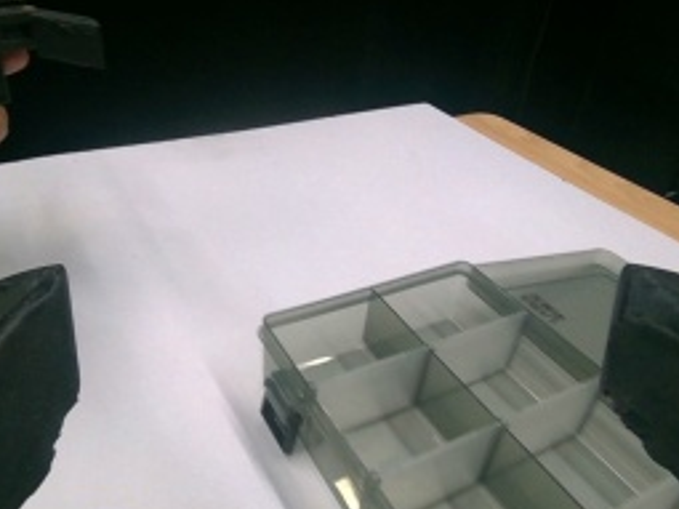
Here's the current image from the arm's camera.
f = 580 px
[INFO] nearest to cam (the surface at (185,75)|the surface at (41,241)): the surface at (41,241)
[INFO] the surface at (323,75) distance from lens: 1214 mm
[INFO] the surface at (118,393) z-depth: 282 mm
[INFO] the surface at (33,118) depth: 985 mm
